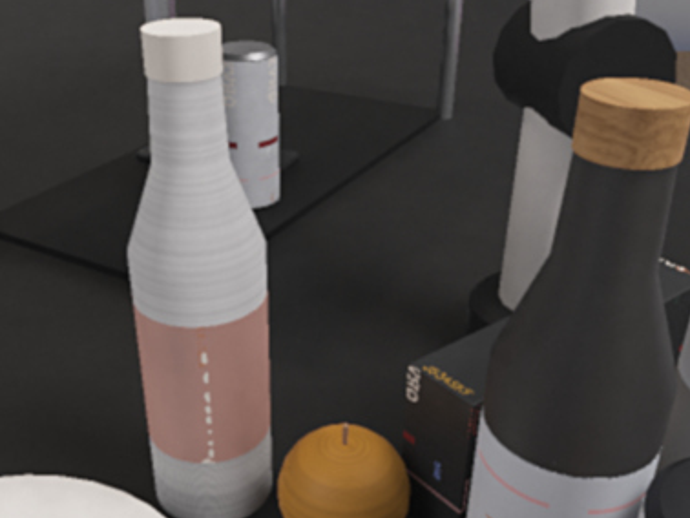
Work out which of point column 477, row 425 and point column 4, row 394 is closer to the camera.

That would be point column 477, row 425.

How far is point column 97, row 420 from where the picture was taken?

Maybe 0.456 metres.

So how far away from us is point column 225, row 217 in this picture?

0.327 metres, roughly.

